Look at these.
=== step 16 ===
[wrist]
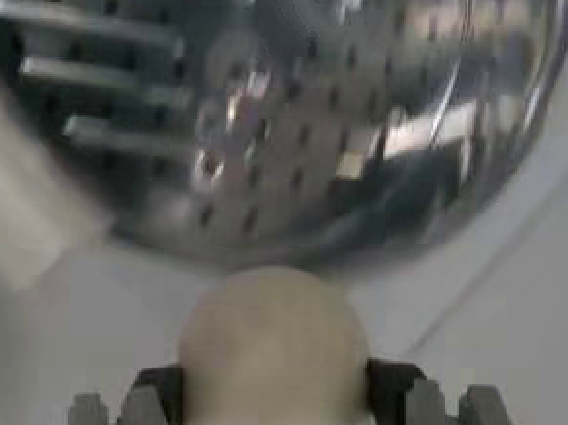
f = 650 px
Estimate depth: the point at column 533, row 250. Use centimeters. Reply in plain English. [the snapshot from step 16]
61.8 cm, roughly.
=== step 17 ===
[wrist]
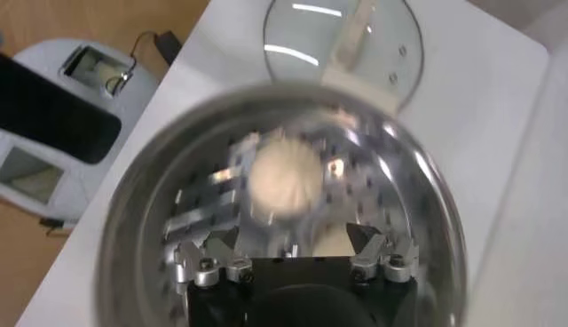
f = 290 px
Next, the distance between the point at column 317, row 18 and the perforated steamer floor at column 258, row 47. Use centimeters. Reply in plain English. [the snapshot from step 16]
Estimated: 3.8 cm.
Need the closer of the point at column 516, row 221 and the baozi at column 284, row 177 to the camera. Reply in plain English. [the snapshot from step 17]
Pretty sure it's the baozi at column 284, row 177.
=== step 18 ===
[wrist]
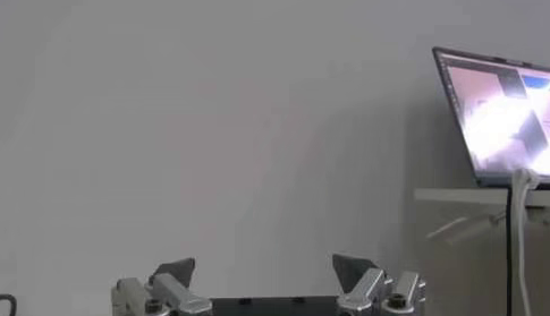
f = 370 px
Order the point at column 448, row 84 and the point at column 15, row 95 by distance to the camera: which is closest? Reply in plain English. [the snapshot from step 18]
Looks like the point at column 15, row 95.
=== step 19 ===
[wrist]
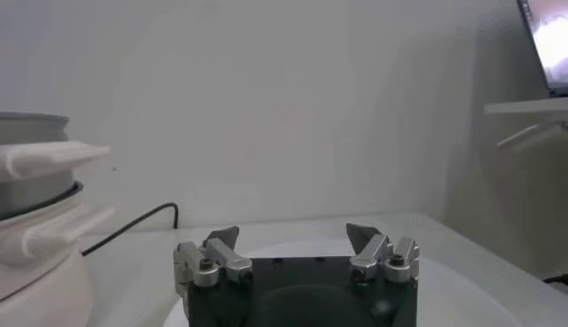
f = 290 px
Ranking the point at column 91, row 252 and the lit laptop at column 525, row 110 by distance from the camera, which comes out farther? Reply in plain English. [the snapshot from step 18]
The lit laptop at column 525, row 110 lies farther out.
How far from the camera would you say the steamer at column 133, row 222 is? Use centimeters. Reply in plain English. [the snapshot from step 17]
It's 26.4 cm away.
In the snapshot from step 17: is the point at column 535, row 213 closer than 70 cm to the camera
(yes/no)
Yes.
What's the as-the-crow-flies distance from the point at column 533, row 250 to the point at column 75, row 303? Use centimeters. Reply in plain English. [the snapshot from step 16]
That's roughly 42.3 cm.
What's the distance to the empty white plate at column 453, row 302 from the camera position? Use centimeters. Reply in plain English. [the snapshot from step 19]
It's 31.7 cm away.
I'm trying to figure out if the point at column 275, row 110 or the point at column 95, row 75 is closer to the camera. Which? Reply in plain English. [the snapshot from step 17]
That would be the point at column 275, row 110.
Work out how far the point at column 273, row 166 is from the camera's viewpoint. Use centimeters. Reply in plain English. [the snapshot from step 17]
About 26.4 cm.
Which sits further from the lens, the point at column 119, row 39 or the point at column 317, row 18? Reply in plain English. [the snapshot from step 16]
Looks like the point at column 317, row 18.
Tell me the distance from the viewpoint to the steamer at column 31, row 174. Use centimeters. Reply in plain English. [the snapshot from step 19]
Close to 20.4 cm.
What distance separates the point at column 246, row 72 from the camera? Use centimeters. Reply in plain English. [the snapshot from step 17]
The point at column 246, row 72 sits about 47.2 cm away.
